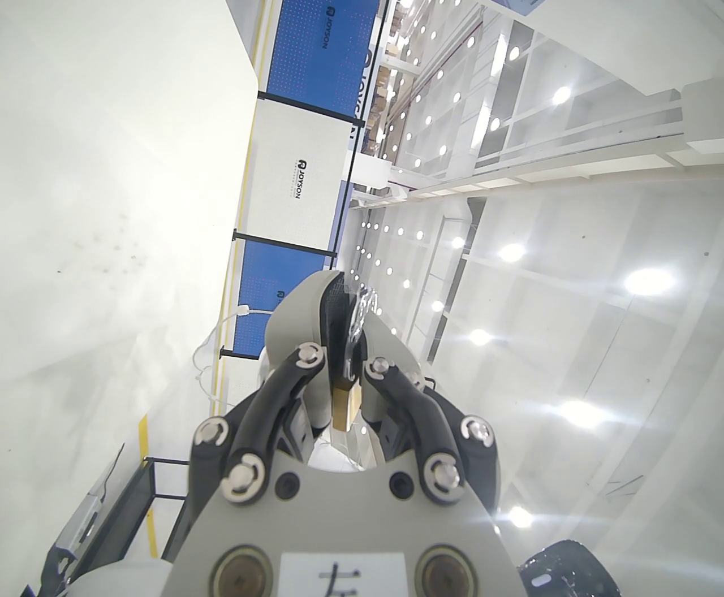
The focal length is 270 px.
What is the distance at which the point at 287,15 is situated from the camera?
2155 mm

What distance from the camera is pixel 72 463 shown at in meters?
0.245

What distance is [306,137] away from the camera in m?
2.554

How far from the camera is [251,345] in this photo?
135.26 inches

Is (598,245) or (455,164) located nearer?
(598,245)

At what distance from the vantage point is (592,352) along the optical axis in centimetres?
346.7

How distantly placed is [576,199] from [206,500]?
5114mm

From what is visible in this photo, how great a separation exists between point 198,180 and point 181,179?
0.057 metres

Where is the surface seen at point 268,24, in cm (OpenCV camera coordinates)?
(-71.2, -233.6, 214.7)

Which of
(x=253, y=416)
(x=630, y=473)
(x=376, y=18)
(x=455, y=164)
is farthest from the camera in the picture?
(x=455, y=164)

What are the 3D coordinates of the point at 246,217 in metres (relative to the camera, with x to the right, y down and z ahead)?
(-1.082, -0.832, 2.769)

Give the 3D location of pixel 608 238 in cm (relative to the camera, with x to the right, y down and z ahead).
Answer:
(336.4, -78.3, 335.8)

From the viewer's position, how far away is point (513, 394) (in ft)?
13.589

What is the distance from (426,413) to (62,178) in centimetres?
26.8

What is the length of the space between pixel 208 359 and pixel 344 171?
2580 mm

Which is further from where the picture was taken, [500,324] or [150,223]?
[500,324]

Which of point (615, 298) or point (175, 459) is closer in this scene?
point (175, 459)

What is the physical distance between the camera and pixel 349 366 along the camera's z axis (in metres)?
0.115

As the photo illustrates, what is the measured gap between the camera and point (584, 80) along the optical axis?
3.314 metres

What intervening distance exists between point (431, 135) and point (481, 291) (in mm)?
4004

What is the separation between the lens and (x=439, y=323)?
18.637 feet

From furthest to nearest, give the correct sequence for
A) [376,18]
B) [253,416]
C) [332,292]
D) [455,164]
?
[455,164]
[376,18]
[332,292]
[253,416]

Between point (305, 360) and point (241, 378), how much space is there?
4.110 m
